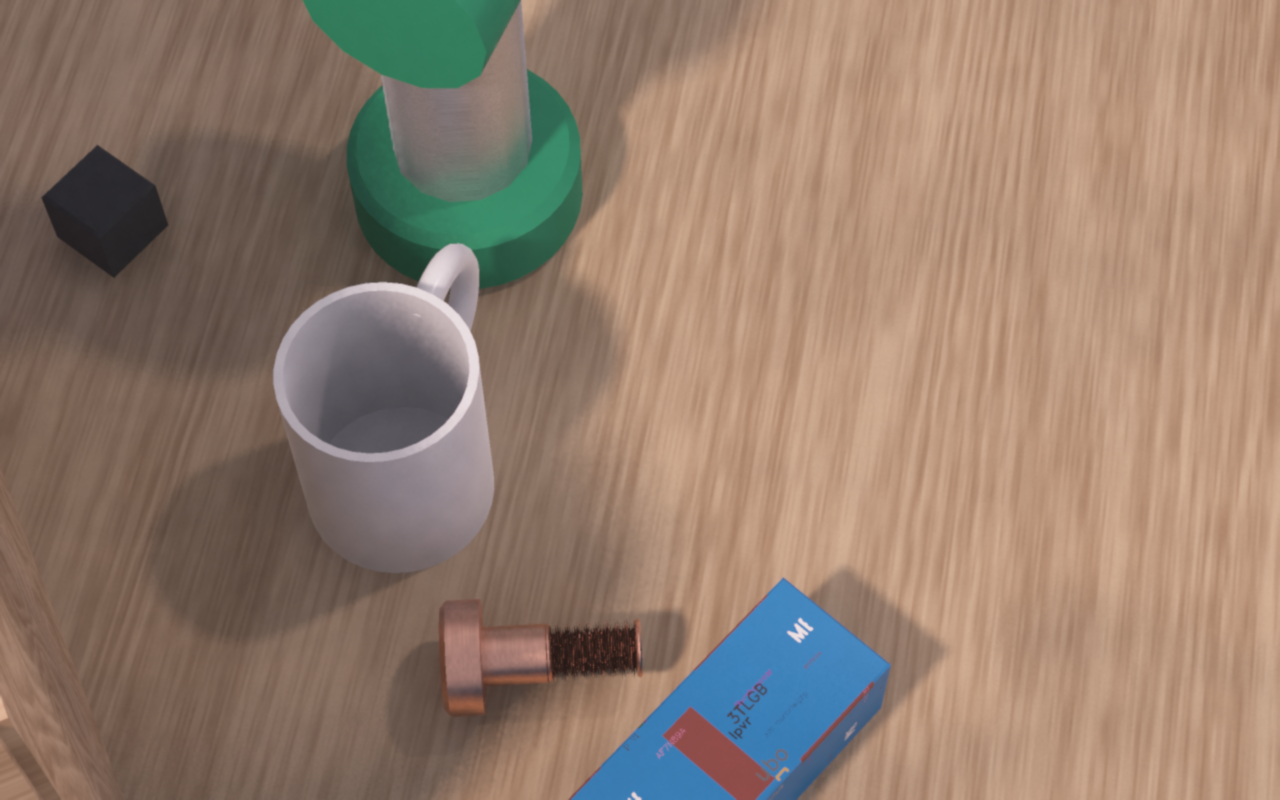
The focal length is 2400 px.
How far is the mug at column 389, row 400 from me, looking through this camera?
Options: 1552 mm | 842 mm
842 mm

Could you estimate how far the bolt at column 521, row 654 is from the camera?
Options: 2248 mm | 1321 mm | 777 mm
777 mm

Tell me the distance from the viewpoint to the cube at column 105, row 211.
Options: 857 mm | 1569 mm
857 mm

